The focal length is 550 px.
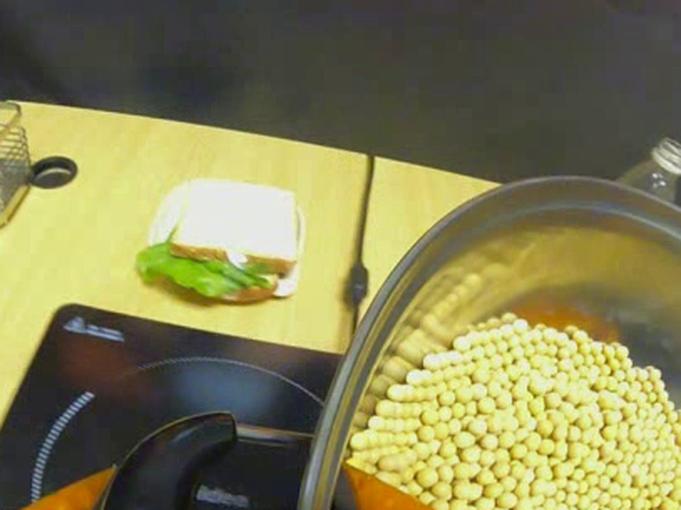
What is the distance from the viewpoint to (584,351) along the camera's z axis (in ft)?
0.735

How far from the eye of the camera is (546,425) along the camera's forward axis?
0.191 meters

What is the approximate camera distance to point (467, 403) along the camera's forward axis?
0.632 ft

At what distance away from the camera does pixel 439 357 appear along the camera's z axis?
201 millimetres

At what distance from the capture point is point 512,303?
220 millimetres

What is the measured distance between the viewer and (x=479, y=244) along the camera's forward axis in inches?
7.36

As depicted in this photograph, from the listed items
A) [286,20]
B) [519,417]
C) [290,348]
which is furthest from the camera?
[286,20]

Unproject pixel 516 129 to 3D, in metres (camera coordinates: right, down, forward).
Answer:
(0.219, -0.167, 0.612)

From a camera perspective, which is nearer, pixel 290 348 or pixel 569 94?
pixel 290 348

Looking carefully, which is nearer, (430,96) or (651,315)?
(651,315)

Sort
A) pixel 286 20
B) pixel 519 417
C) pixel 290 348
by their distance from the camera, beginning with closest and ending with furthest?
pixel 519 417 < pixel 290 348 < pixel 286 20

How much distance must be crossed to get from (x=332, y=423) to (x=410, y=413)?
0.073 meters

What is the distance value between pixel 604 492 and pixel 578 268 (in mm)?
110

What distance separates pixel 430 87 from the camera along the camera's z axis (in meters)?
0.588

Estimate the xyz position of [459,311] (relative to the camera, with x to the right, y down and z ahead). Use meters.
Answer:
(0.047, 0.025, 0.205)

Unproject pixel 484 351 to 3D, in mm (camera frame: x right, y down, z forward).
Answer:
(59, 43, 208)

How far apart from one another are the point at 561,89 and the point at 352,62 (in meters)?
0.247

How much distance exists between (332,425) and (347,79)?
0.549m

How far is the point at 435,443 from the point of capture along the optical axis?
0.587 feet

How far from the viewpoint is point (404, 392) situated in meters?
0.188

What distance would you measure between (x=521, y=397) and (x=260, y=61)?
52.6cm

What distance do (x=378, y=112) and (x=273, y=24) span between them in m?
0.172
